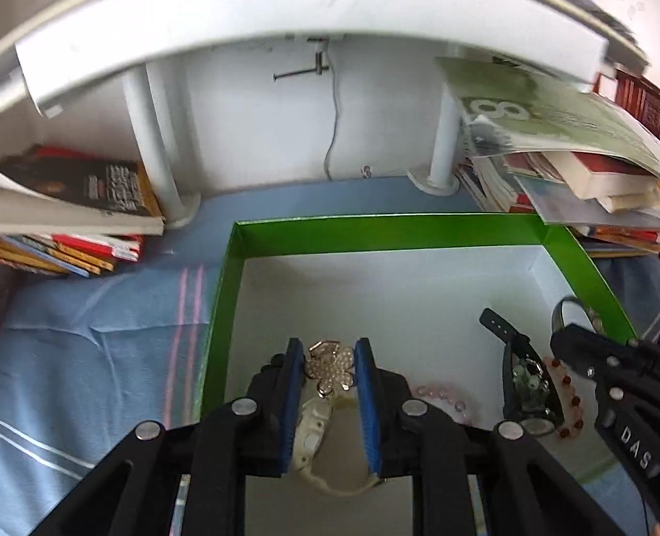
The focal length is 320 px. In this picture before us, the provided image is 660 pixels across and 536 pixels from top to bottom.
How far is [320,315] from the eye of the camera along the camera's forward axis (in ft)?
0.817

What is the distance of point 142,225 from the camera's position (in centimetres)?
27.8

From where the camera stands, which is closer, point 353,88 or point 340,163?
point 353,88

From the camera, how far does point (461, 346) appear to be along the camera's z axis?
22.6 centimetres

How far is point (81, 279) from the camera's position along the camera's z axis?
26.8cm

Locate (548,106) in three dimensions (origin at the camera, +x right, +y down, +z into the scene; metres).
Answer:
(0.173, -0.127, 0.183)

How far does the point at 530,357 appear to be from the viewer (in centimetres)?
19.5

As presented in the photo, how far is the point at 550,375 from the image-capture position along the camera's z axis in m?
0.180

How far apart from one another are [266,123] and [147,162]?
0.157 metres

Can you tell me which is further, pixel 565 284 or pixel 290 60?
pixel 290 60

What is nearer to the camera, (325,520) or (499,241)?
(325,520)

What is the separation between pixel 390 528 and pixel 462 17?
245 millimetres

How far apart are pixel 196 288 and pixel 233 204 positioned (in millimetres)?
153

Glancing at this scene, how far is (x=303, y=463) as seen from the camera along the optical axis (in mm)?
143

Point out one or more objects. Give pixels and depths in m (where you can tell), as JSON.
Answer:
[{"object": "striped blue cloth", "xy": [69, 352], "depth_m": 0.214}, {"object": "cream watch", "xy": [312, 430], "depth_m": 0.151}, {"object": "red bead bracelet", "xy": [574, 402]}, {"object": "white floor", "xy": [378, 300], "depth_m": 0.257}, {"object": "black watch", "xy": [524, 378], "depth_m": 0.182}, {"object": "rhinestone flower brooch", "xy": [332, 368], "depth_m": 0.118}]

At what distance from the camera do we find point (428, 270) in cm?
25.9

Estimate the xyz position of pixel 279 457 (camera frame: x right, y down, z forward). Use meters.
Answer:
(-0.011, 0.043, 0.063)

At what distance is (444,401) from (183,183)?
0.403 metres
